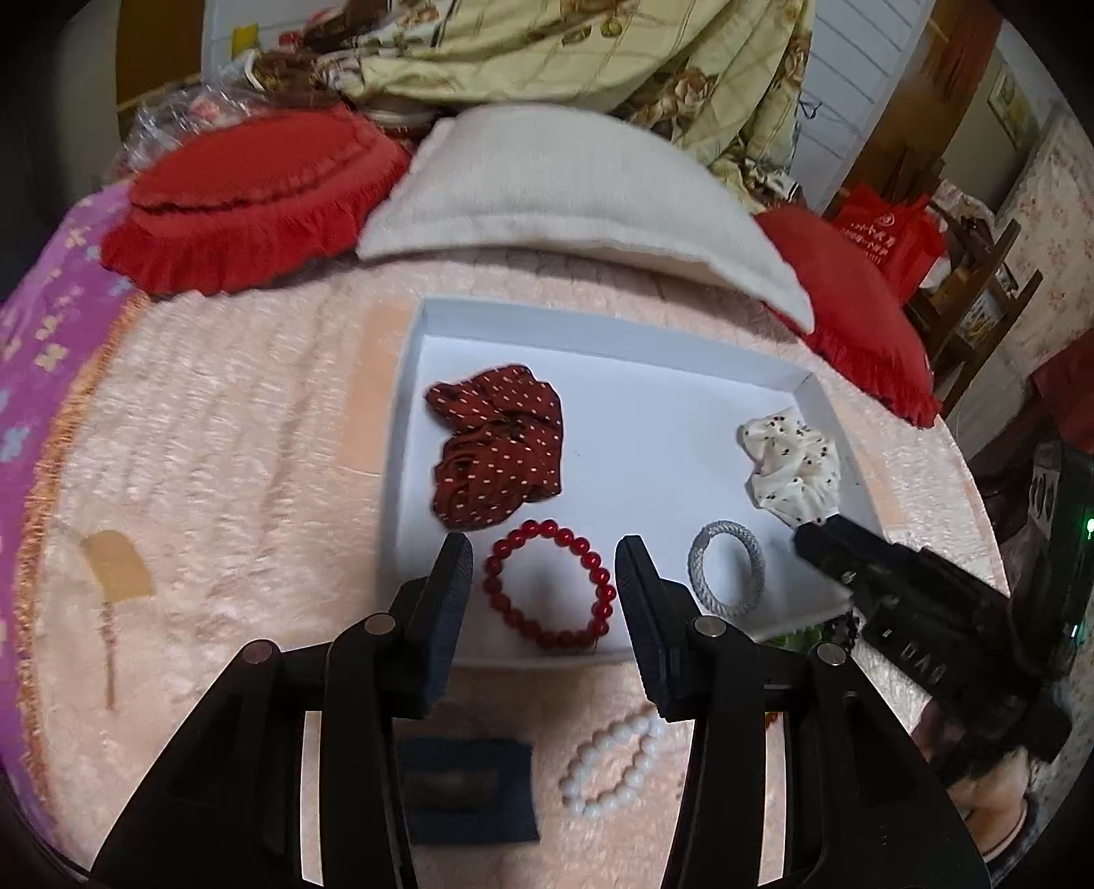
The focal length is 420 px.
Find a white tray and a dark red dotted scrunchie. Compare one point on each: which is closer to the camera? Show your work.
White tray: at (684, 438), depth: about 27.7 cm
Dark red dotted scrunchie: at (496, 455), depth: about 19.9 cm
Comparison: 19.9 < 27.7
Closer: dark red dotted scrunchie
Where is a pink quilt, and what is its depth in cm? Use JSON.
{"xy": [226, 479], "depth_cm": 18.4}
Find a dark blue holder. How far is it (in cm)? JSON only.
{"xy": [469, 790], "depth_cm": 12.7}
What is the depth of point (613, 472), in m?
0.246
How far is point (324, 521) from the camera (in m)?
0.188
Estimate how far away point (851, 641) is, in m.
0.217
